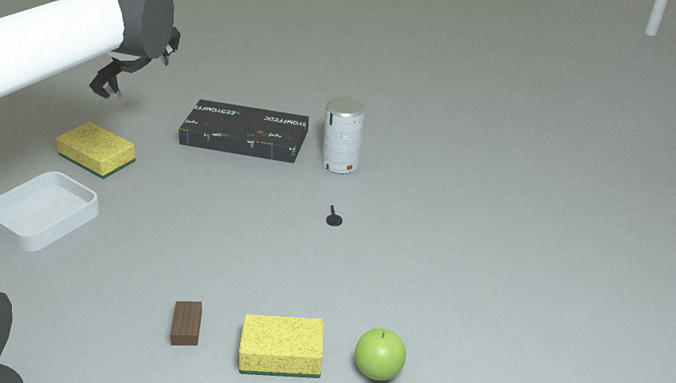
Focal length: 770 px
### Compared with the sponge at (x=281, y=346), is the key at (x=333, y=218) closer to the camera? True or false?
False.

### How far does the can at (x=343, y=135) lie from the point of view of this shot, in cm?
Approx. 130 cm.

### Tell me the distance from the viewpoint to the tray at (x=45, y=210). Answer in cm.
Approx. 121 cm.

